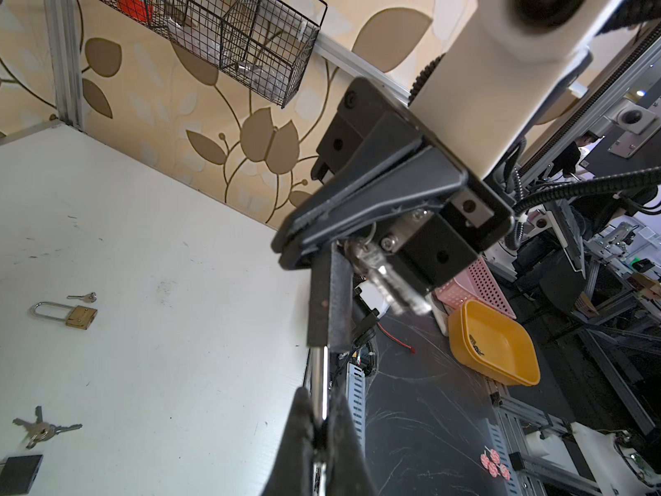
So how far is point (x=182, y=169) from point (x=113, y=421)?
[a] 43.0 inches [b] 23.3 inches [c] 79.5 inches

[b] 23.3 inches

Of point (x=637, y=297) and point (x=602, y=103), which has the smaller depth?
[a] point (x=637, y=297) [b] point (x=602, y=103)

[b] point (x=602, y=103)

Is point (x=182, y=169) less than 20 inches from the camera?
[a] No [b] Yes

[a] No

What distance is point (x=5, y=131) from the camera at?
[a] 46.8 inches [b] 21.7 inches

[b] 21.7 inches

